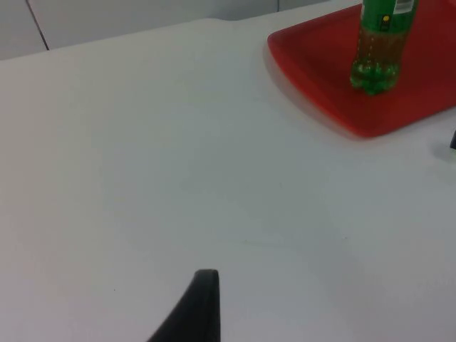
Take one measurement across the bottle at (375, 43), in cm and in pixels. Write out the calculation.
Actual size ~ 5.4 cm
Edge pixels: (358, 40), (403, 49)
Apparent size = sqrt((403 - 358)**2 + (49 - 40)**2) = 46 px
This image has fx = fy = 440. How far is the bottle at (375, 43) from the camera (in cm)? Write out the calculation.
Distance from the camera = focal length * actual size / apparent size = 440 * 5.4 / 46 = 51.7 cm
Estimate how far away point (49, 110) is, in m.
0.607
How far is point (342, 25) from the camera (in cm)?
69.5
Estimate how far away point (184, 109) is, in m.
0.594
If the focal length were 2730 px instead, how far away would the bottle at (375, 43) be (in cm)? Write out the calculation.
Distance from the camera = focal length * actual size / apparent size = 2730 * 5.4 / 46 = 320.5 cm
